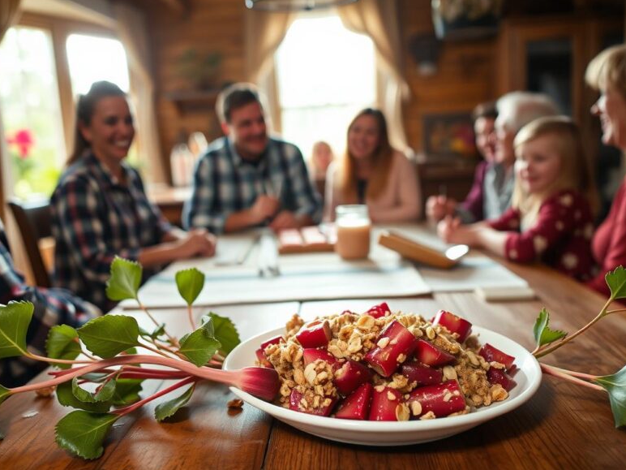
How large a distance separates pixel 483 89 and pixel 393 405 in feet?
13.8

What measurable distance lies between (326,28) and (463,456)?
4.41m

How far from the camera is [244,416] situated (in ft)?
2.04

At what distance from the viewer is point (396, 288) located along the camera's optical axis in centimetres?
117

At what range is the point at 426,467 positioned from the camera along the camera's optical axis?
512 mm

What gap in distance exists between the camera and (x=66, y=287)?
174 cm

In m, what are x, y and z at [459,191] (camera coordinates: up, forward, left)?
(0.31, 3.99, -1.05)

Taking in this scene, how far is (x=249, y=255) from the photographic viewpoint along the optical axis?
1607 mm

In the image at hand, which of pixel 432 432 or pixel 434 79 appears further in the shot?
pixel 434 79

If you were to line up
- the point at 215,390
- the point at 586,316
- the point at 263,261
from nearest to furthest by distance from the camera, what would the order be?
the point at 215,390
the point at 586,316
the point at 263,261

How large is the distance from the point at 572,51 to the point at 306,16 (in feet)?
6.56

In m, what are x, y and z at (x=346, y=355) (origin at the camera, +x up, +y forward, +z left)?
(-0.13, 0.57, -0.03)

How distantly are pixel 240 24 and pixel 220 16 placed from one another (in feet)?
0.55

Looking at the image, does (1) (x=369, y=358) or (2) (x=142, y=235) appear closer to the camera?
(1) (x=369, y=358)

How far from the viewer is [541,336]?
648 millimetres

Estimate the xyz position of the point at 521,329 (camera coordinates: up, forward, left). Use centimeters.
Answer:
(-15, 91, -34)

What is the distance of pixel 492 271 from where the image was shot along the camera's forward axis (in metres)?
1.30

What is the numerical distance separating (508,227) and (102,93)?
1.44 m

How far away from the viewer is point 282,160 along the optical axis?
8.29ft

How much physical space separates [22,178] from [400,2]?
307cm

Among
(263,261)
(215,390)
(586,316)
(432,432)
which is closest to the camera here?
(432,432)

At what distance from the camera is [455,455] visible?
529 mm

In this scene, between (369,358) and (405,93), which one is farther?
(405,93)
